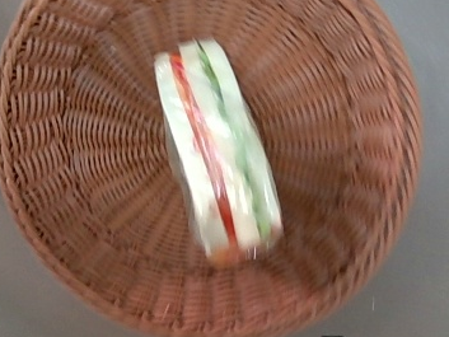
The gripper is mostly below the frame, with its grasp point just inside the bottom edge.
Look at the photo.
**Robot, is the round reddish-brown basket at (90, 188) under 0.2 m from your finger tips?**
no

